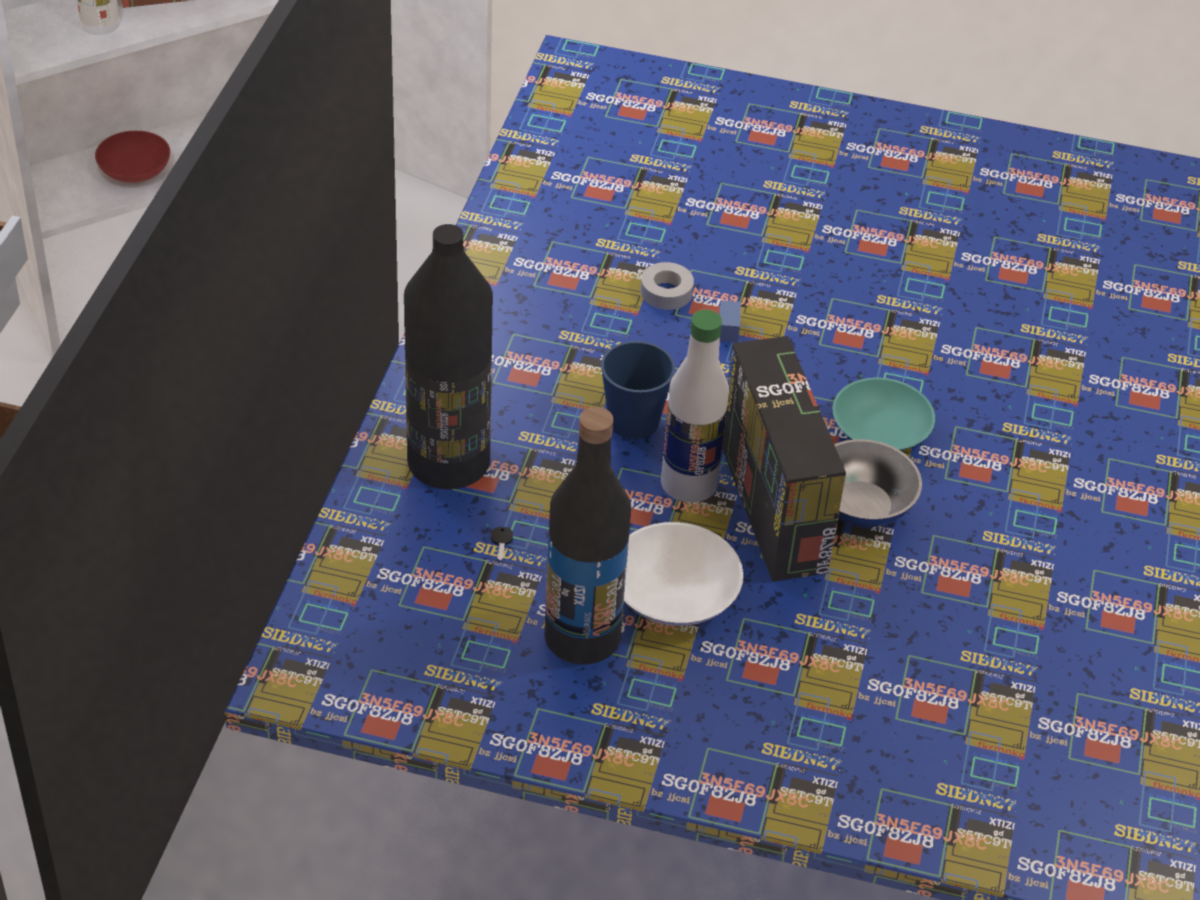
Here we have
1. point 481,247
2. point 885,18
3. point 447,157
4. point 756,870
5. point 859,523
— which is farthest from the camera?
point 885,18

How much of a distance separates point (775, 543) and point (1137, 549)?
39.3cm

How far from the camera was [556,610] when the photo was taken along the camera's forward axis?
2147 mm

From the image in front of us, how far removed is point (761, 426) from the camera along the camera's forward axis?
2.234 meters

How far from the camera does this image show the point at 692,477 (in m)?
2.319

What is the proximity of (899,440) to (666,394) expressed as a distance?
10.31 inches

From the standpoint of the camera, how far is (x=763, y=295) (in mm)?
2580

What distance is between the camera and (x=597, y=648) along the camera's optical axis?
85.58 inches

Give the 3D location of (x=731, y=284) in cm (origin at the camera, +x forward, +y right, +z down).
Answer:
(259.1, 15.2, -19.1)

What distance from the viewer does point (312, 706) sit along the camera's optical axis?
2136 mm

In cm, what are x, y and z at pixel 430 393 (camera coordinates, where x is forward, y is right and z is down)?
(224.7, -17.0, -5.7)

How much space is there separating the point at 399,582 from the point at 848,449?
0.496 m

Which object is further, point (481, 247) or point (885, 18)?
point (885, 18)

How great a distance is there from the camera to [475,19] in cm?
342.0

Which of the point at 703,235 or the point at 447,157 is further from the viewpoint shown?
the point at 447,157

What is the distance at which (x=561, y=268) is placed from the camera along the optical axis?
8.519 ft

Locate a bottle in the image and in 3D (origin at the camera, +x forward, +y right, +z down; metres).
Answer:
(696, 415), at (2.255, 0.097, -0.035)

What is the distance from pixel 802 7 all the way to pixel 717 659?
2177mm
